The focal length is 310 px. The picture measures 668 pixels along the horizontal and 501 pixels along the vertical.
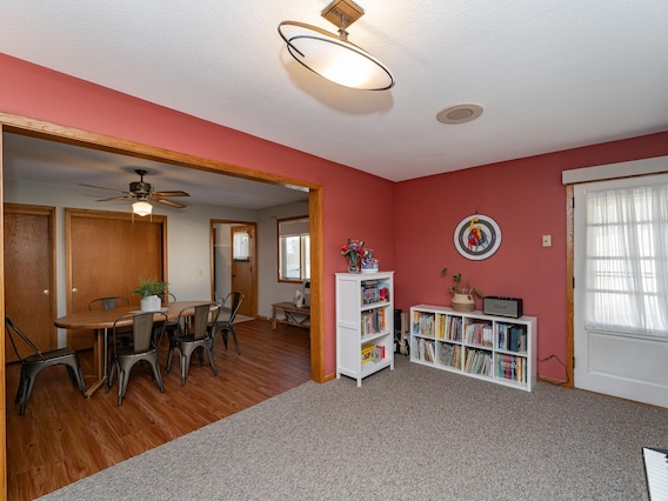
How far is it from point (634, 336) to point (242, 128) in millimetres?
3880

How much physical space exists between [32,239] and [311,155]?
4091 mm

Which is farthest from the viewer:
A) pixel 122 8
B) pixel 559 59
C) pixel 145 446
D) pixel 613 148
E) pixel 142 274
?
pixel 142 274

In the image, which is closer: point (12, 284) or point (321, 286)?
point (321, 286)

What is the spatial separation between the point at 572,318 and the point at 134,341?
425 centimetres

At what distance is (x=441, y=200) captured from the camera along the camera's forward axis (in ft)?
13.0

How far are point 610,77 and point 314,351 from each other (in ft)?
10.4

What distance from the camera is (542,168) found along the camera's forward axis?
321cm

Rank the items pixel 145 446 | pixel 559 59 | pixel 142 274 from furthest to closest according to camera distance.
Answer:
pixel 142 274, pixel 145 446, pixel 559 59

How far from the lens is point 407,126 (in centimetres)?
253

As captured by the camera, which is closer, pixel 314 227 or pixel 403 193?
pixel 314 227

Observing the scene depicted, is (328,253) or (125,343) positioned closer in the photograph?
(328,253)

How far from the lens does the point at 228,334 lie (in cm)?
545

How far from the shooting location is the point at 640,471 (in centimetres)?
187

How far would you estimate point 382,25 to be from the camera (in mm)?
1424

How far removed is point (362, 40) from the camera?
154 centimetres

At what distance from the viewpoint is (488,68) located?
175cm

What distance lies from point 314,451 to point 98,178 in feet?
13.7

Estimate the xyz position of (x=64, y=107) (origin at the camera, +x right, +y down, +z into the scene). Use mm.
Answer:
(-1543, -818, 1830)

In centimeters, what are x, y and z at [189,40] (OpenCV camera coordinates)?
(-70, -102, 153)

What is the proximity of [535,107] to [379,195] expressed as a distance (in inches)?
84.9

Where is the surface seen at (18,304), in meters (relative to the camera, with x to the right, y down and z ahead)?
(-4.18, 0.71, 4.25)

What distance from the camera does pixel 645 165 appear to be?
2.62 m
